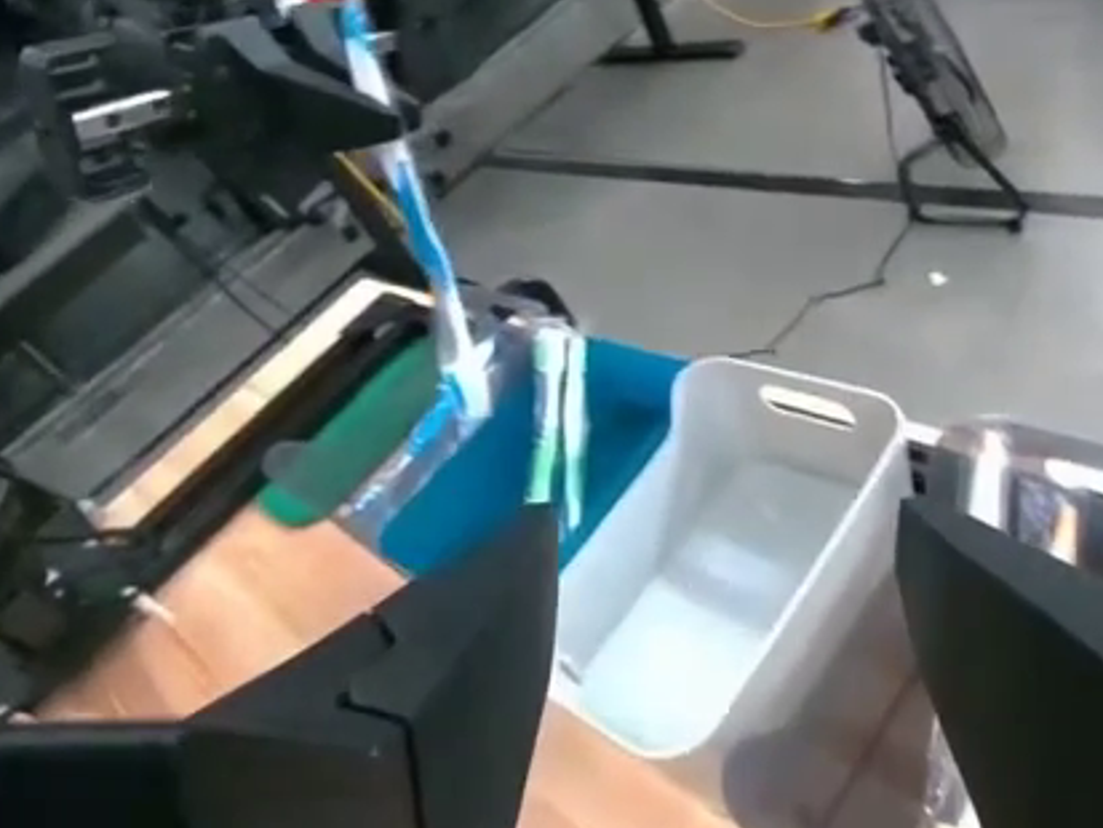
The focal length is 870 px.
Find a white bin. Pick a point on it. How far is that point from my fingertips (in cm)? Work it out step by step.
Where the fingertips would meet: at (743, 531), depth: about 10.9 cm
White bin: at (725, 572), depth: about 47.4 cm
Ahead = object depth - fingertip depth = 47.4 - 10.9 = 36.5 cm
Right of the fingertips: about 2.5 cm
Down from the fingertips: about 8.5 cm
Total distance = sqrt(ahead^2 + right^2 + down^2) = sqrt(36.5^2 + 2.5^2 + 8.5^2) = 37.6 cm
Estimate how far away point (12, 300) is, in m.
0.99
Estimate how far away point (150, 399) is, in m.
3.25
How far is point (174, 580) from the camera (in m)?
0.69
